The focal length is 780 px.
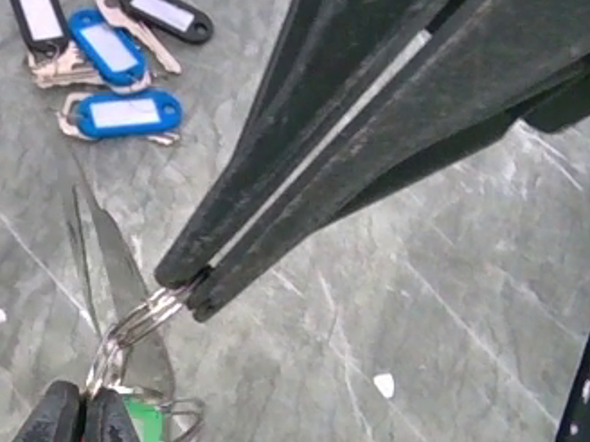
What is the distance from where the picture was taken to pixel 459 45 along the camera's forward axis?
116 mm

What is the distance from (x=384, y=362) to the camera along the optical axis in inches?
13.15

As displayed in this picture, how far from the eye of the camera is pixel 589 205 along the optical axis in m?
0.40

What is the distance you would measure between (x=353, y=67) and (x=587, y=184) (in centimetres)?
31.5

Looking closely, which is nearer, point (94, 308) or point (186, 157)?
point (94, 308)

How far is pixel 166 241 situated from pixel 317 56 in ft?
0.72

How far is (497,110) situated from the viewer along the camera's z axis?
11.9 centimetres

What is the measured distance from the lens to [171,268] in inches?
5.18

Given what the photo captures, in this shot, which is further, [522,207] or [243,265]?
[522,207]

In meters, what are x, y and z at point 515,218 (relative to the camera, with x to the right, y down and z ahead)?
(0.097, 0.000, 0.387)

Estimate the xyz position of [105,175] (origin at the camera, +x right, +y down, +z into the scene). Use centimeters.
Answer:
(-8.3, -2.1, 33.5)

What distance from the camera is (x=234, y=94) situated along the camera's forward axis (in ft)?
1.23

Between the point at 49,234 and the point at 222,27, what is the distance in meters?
0.14

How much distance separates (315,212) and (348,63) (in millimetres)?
23

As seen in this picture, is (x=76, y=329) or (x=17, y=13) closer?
(x=76, y=329)

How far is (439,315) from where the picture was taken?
352 millimetres

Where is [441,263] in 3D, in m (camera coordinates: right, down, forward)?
(0.062, 0.020, 0.364)

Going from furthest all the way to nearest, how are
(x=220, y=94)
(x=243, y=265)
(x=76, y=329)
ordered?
(x=220, y=94), (x=76, y=329), (x=243, y=265)

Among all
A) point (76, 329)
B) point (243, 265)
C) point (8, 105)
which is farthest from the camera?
point (8, 105)

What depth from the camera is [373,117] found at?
120mm

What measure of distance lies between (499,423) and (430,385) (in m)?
0.03

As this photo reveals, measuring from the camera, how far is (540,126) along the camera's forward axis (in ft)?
0.58

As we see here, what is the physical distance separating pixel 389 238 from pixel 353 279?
0.03 metres
